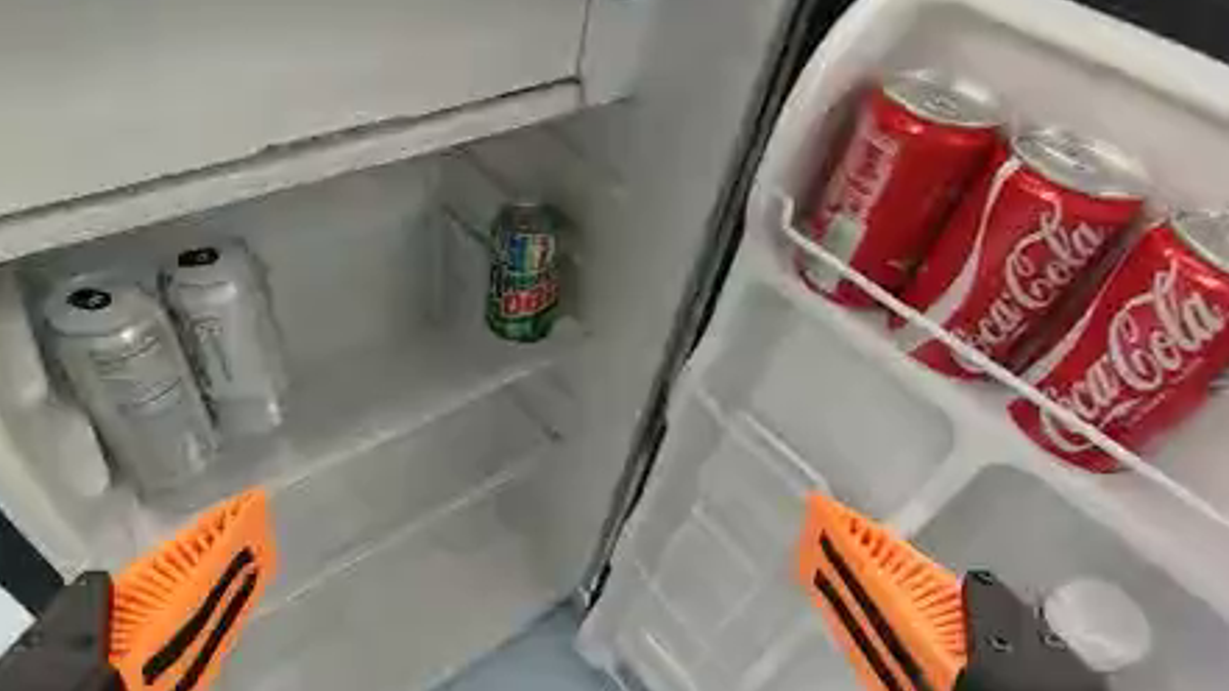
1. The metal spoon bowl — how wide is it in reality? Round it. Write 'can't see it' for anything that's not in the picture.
can't see it
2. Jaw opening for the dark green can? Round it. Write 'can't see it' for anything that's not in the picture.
6 cm
